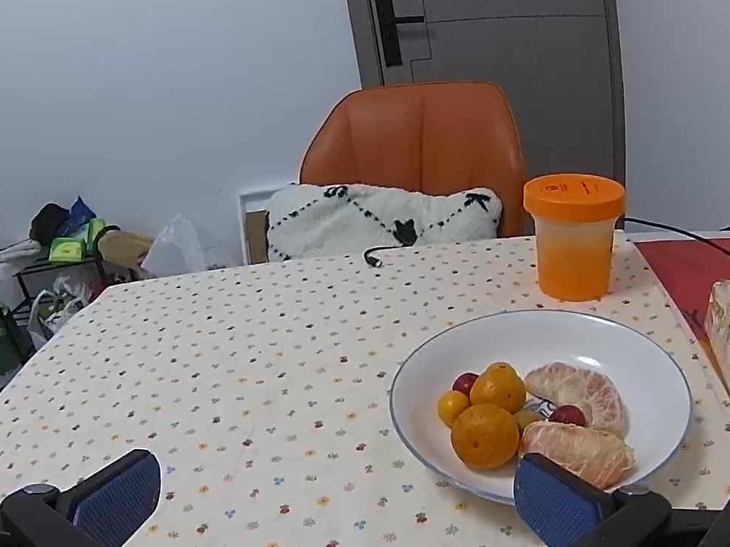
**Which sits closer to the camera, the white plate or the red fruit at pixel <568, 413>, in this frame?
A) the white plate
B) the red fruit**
B

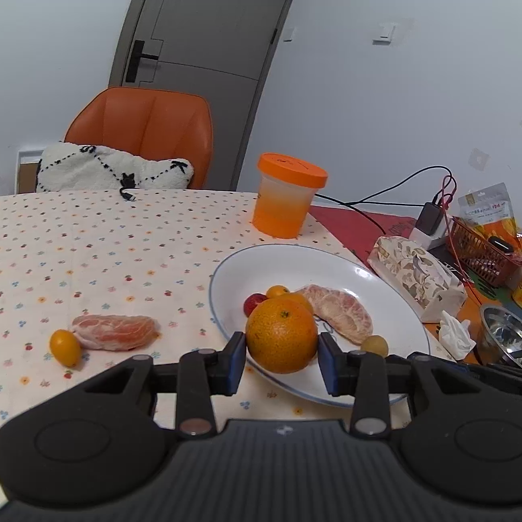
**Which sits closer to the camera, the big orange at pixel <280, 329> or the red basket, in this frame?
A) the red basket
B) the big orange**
B

